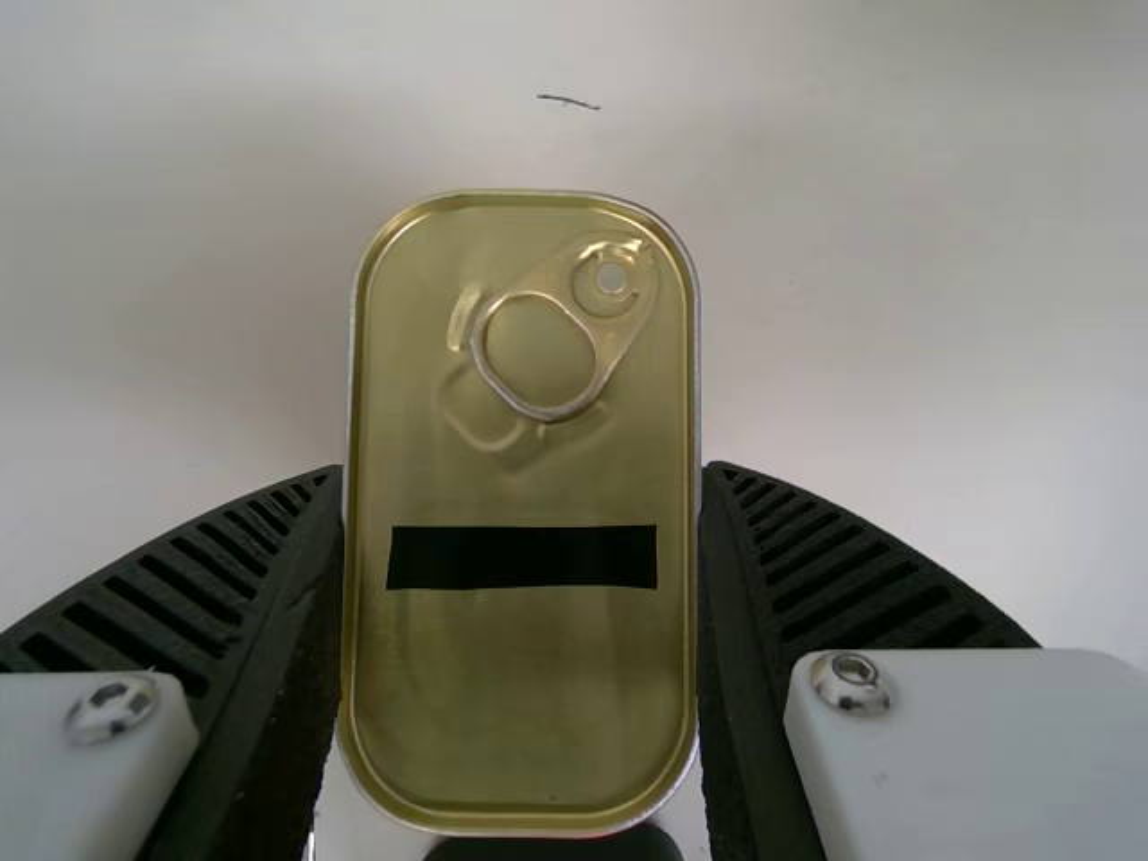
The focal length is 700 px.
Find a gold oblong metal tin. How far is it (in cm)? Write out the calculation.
Position in the image: (528, 709)
Edge pixels: (344, 510), (694, 516)
Apparent span = √((694 − 344)² + (516 − 510)²) = 350 px
Actual span ≈ 5.7 cm
Depth = focal length × actual span / apparent span = 700 × 5.7 / 350 = 11.4 cm
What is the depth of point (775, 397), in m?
0.262
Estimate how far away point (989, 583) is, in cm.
27.8
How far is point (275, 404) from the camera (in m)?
0.227
